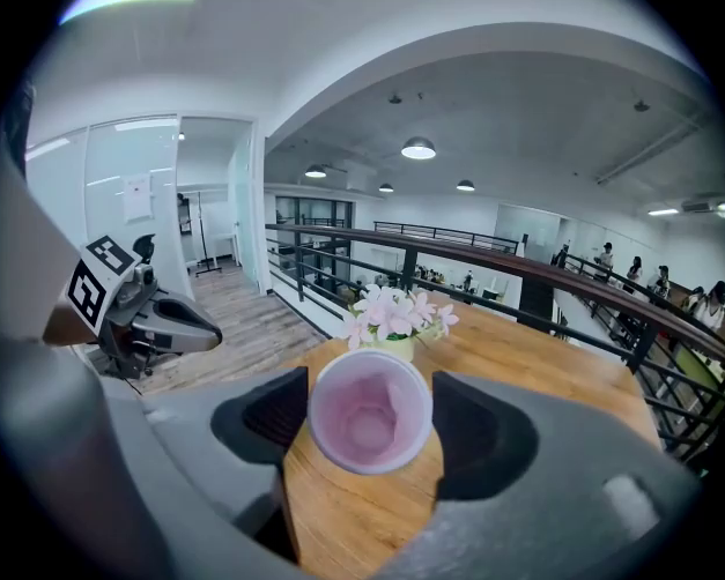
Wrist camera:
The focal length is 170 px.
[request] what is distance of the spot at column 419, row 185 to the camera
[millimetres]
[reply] 5301 millimetres
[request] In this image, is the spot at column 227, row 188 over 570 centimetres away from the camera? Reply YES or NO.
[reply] NO
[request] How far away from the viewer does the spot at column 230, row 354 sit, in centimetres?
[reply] 129.5 centimetres
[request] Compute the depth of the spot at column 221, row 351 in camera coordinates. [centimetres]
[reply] 129.5 centimetres
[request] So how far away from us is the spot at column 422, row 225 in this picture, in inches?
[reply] 233.6 inches
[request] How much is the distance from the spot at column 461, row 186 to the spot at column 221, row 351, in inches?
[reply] 246.3 inches
